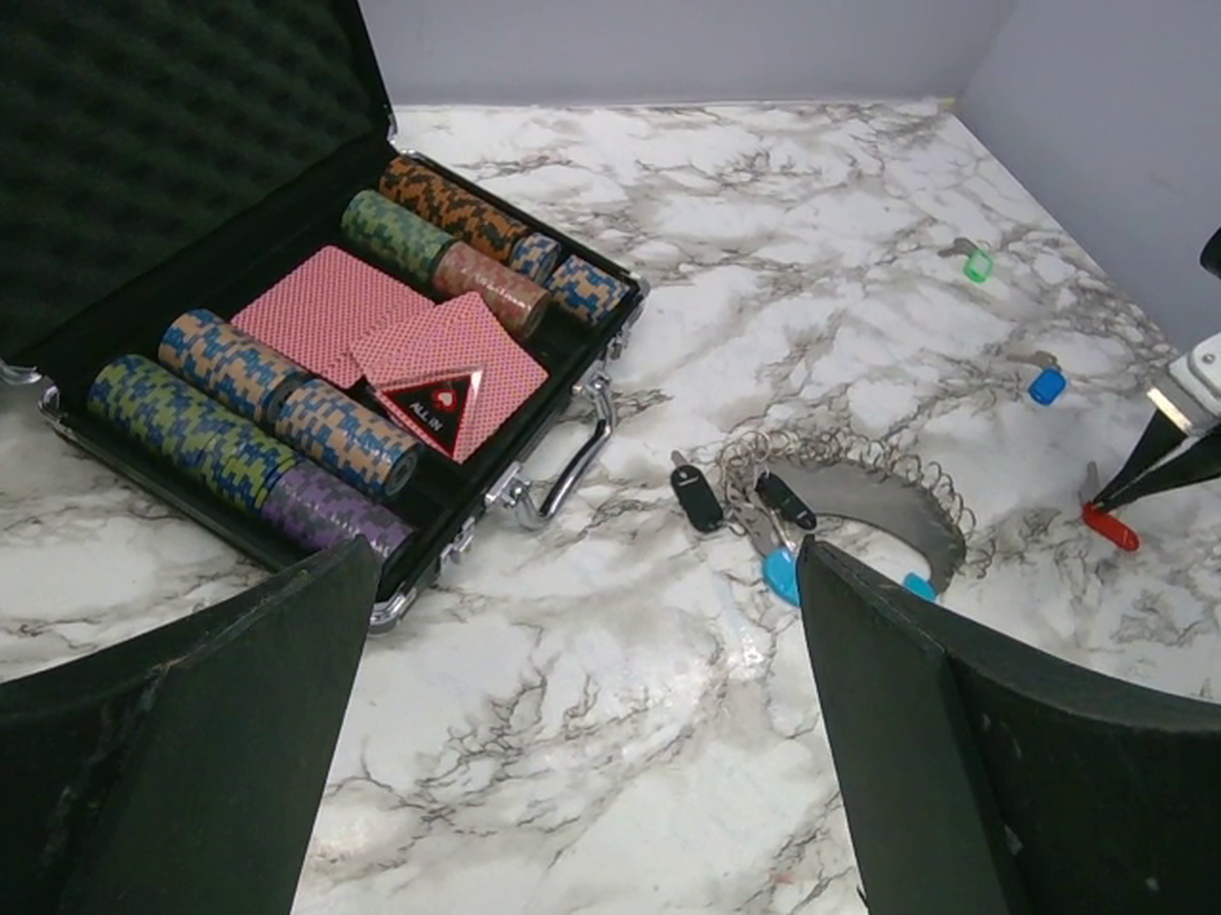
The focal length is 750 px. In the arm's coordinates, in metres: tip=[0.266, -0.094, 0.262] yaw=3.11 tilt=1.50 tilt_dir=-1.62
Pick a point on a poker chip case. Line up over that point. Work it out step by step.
Poker chip case: pixel (193, 143)
Spot straight below the gripper: (467, 809)
Offset right in the image ≈ -0.199 m
Offset up in the image ≈ 0.318 m
Image right, in the arm's axes = (cos(yaw), sin(yaw)) = (cos(3.11), sin(3.11)) = (-1.000, 0.032)
Image up, in the arm's axes = (-sin(yaw), cos(yaw)) = (-0.032, -1.000)
Move = offset right × image right + offset up × image up = -0.199 × (-1.000, 0.032) + 0.318 × (-0.032, -1.000) = (0.189, -0.324) m
New position = tip + move = (0.266, -0.094) + (0.189, -0.324) = (0.455, -0.418) m
Distance to move = √(0.189² + (-0.324)²) = 0.375 m
Lined up already (within 0.02 m)? 0.375 ≥ 0.02, so no
